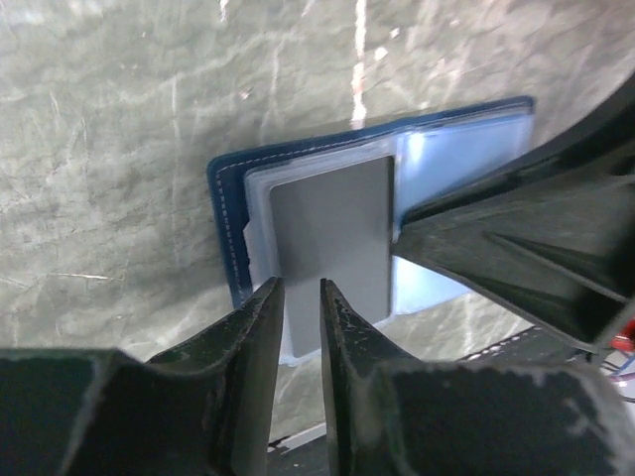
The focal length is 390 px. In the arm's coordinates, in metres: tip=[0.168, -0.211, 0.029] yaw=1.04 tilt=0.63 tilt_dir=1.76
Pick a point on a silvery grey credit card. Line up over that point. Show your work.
Silvery grey credit card: pixel (332, 239)
Where the gripper would land: (302, 271)
Offset right in the picture ≈ 0.014 m
Offset up in the picture ≈ 0.012 m
Picture right, in the arm's axes = (cos(yaw), sin(yaw)) = (cos(1.04), sin(1.04)) = (0.506, 0.862)
Picture up, in the arm's axes = (-sin(yaw), cos(yaw)) = (-0.862, 0.506)
Move = offset right · picture right + offset up · picture up = 0.014 · (0.506, 0.862) + 0.012 · (-0.862, 0.506) = (-0.003, 0.018) m
Goal = tip + move = (0.168, -0.211) + (-0.003, 0.018) = (0.165, -0.193) m
Distance to move = √((-0.003)² + 0.018²) = 0.018 m
Lined up already (within 0.02 m)? 0.018 < 0.02, so yes
